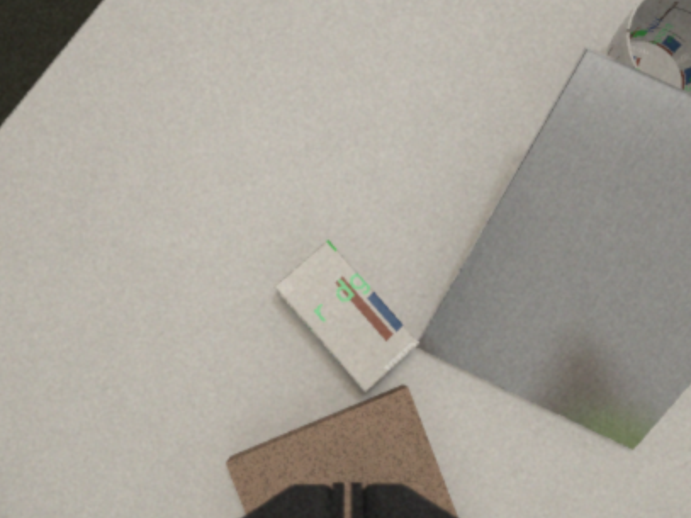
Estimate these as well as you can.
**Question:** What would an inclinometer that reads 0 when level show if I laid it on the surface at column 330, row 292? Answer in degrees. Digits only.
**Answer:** 0

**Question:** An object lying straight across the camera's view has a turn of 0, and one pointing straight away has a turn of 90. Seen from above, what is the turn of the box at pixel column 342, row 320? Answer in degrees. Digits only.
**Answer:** 49

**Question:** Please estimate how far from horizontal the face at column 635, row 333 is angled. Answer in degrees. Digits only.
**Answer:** 39

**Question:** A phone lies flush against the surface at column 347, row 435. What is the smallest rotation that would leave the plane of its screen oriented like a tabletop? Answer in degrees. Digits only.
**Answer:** 10

